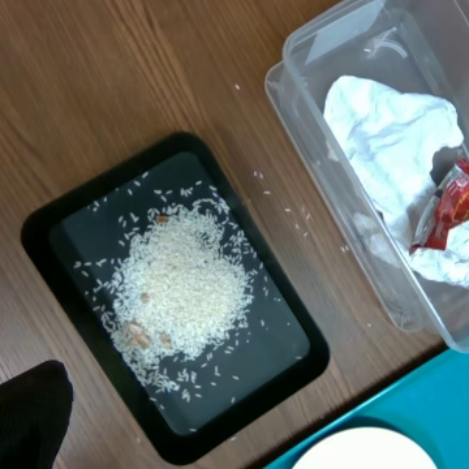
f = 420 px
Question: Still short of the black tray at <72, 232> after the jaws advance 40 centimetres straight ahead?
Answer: nope

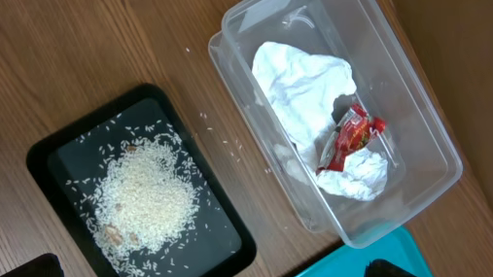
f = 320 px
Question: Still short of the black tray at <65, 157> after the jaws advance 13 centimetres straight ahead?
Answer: yep

